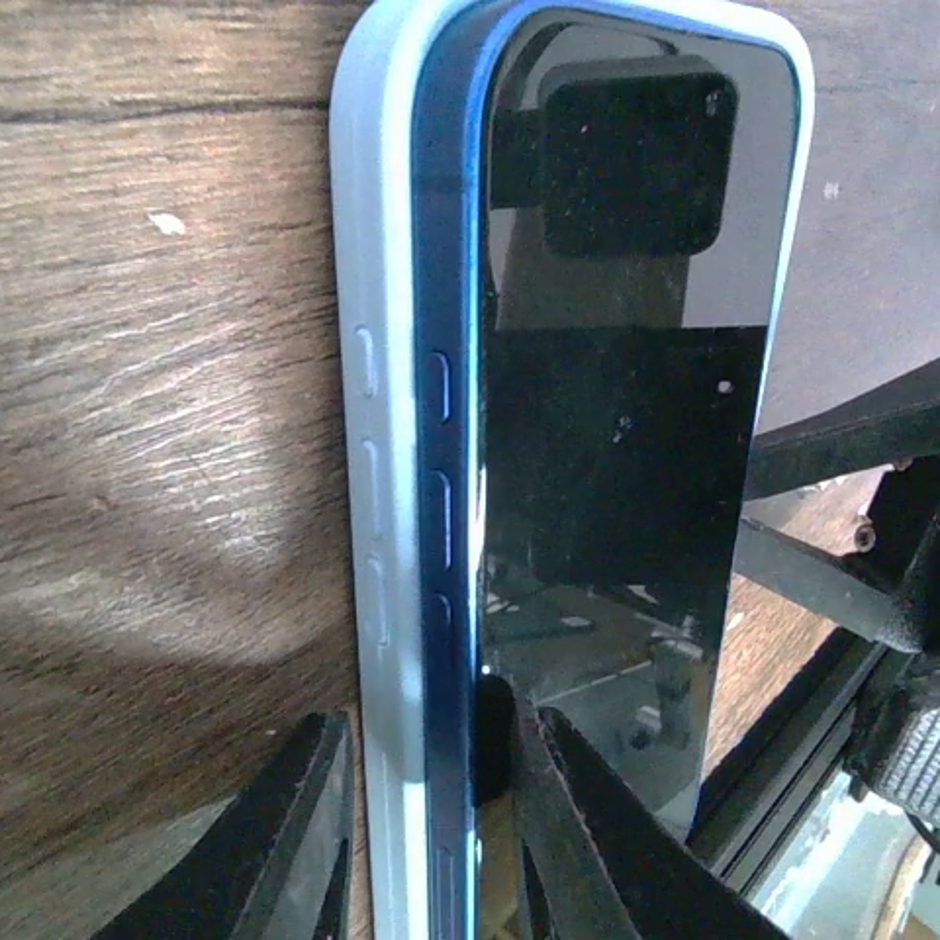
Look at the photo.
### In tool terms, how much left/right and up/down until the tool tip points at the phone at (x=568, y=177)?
0.5 inches right; 2.6 inches up.

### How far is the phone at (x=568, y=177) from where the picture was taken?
2.9 inches.

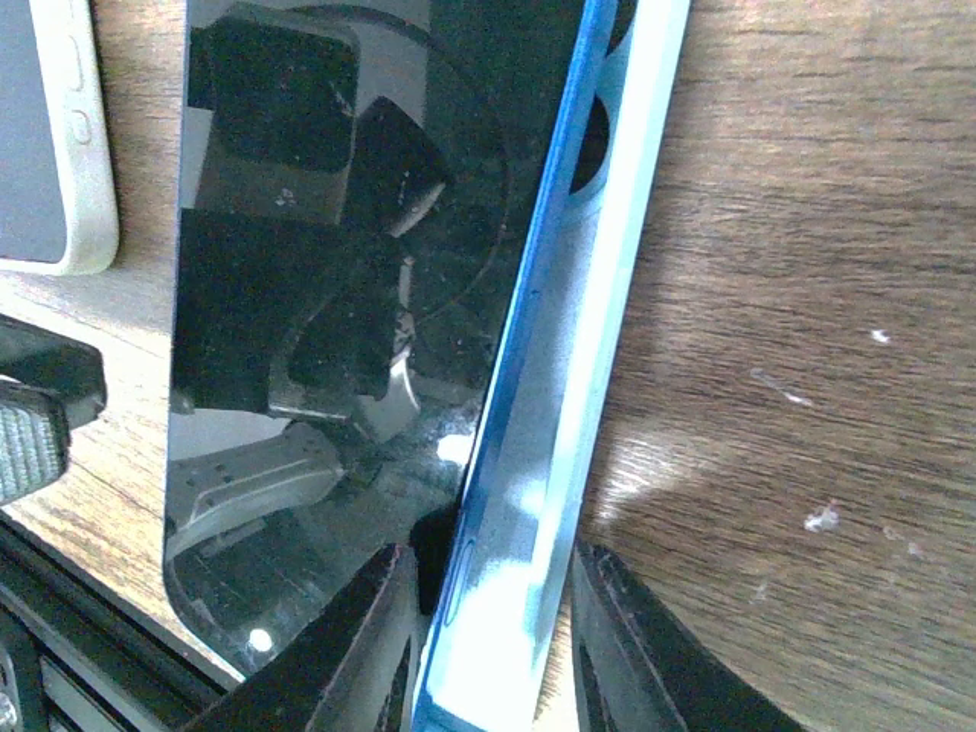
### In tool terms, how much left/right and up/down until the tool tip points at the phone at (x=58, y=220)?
4.3 inches left; 1.7 inches up.

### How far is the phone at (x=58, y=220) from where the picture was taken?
5.7 inches.

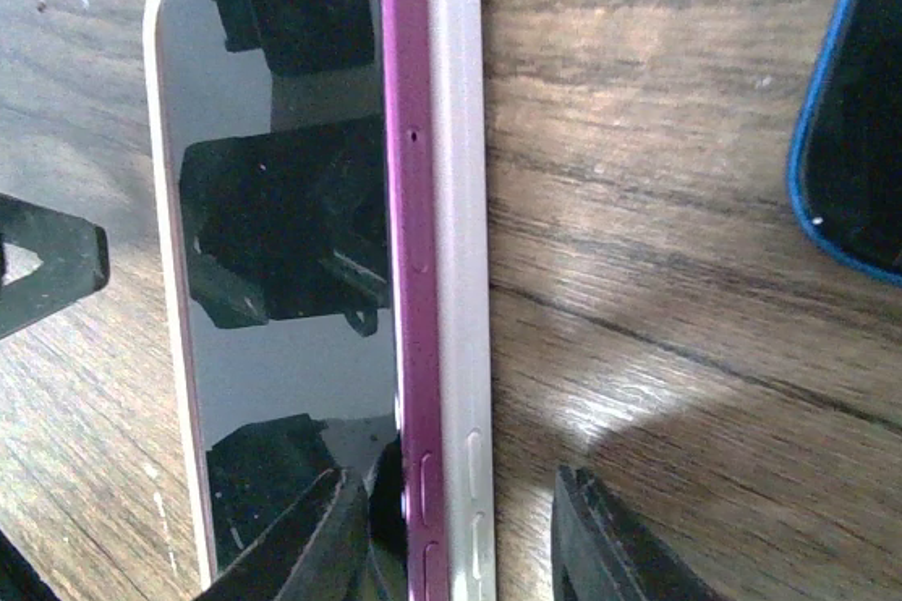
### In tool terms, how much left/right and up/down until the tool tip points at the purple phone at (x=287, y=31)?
1.0 inches left; 2.6 inches up.

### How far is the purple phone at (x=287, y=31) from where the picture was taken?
3.8 inches.

